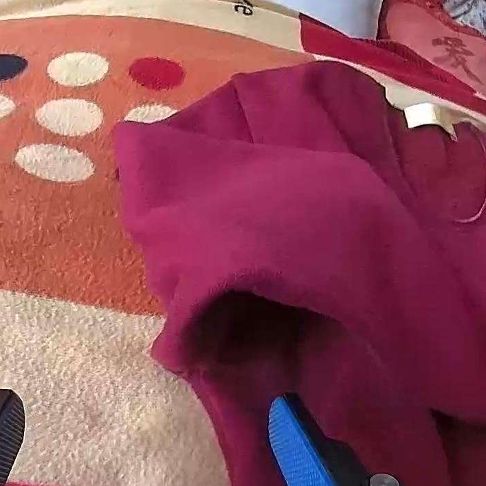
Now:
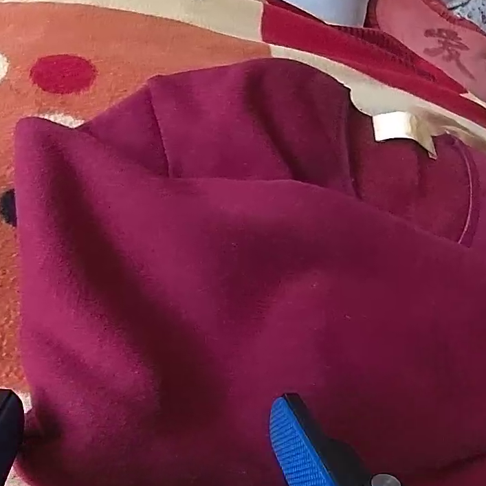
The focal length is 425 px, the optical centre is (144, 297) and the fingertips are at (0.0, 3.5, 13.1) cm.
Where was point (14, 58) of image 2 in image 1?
[112, 58]
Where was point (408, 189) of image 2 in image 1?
[438, 168]
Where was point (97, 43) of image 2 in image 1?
[180, 49]
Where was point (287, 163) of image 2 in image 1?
[346, 141]
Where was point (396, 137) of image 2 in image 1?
[425, 124]
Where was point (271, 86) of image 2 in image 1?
[330, 81]
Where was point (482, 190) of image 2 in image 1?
out of view
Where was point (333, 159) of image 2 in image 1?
[381, 140]
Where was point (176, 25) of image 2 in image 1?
[235, 37]
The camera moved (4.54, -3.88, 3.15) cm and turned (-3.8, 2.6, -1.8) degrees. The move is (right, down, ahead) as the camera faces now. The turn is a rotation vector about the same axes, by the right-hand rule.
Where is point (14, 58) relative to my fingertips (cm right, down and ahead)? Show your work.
In image 1: (112, 58)
Lens distortion: too large to triangulate
Depth ≈ 20.3 cm
Right of the camera ≈ -7.3 cm
Down from the camera ≈ -13.4 cm
From the fingertips = (right, down, depth) − fingertips = (-7.3, -13.4, 20.3) − (0.0, 3.5, 13.1) = (-7.3, -16.9, 7.2) cm
Between the fingers? no
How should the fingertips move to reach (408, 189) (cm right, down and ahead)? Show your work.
In image 1: (438, 168)
Lens distortion: too large to triangulate
Depth ≈ 19.7 cm
Right of the camera ≈ 14.6 cm
Down from the camera ≈ -6.0 cm
From the fingertips = (right, down, depth) − fingertips = (14.6, -6.0, 19.7) − (0.0, 3.5, 13.1) = (14.6, -9.5, 6.6) cm
Between the fingers? no
